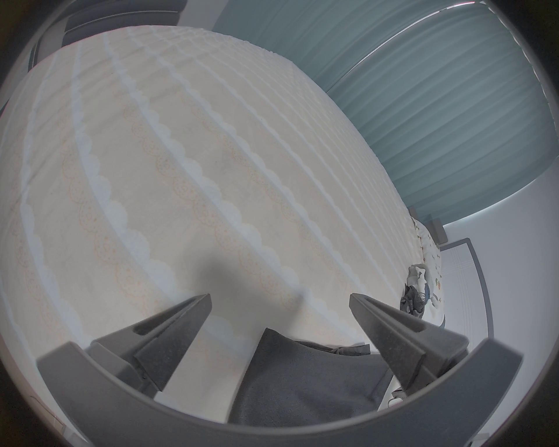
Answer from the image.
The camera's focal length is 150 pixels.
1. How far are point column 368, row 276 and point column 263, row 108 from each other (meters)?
0.363
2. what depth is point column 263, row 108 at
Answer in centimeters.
23.3
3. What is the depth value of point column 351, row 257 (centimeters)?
22.8
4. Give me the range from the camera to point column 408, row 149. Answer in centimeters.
94.3
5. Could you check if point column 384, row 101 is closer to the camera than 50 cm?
nope
